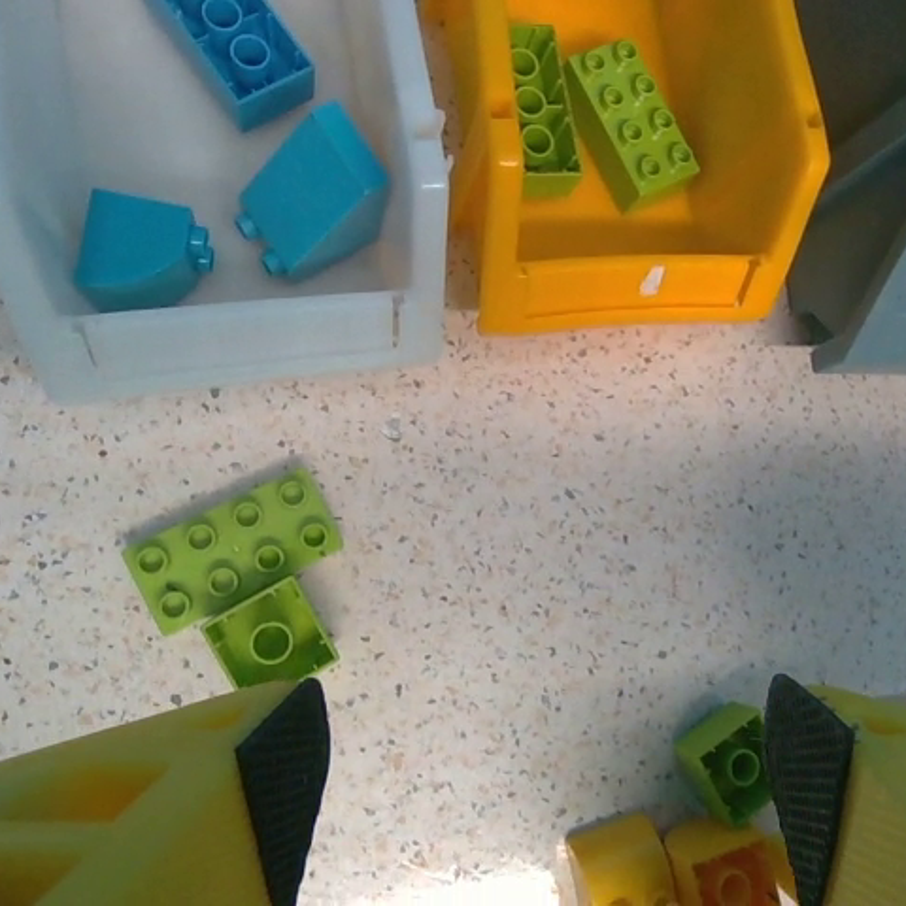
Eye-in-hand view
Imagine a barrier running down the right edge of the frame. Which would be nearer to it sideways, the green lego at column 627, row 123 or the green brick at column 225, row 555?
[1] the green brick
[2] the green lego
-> 2
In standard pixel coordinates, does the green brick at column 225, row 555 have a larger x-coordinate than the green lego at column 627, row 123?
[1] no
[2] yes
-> 1
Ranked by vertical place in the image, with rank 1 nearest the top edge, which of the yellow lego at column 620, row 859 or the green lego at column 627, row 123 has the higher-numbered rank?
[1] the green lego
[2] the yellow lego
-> 2
